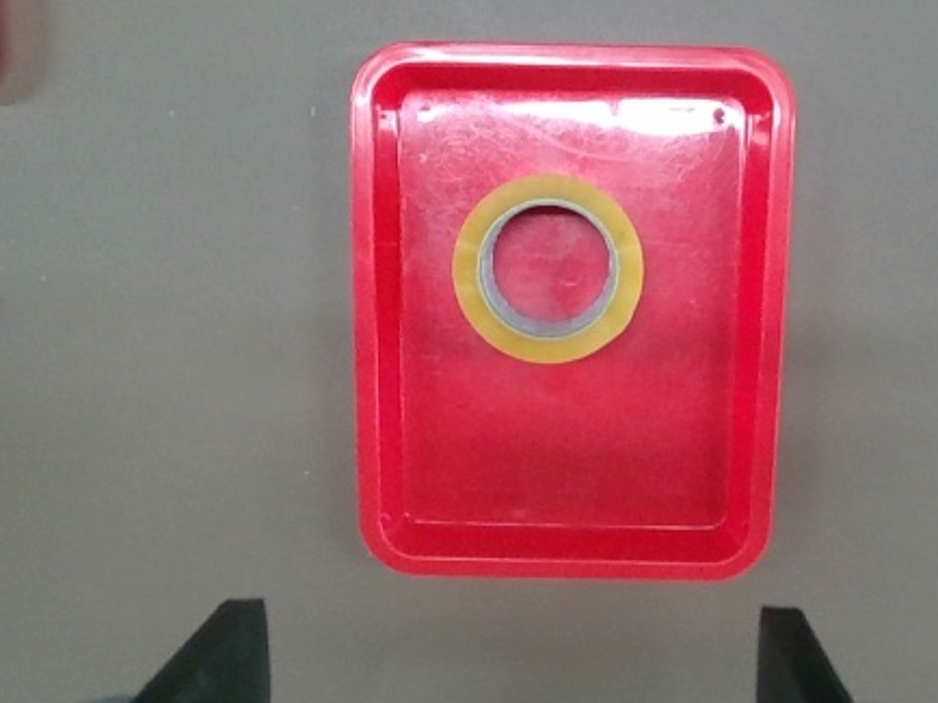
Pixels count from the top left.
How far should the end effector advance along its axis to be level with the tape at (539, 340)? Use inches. ~13.1 in
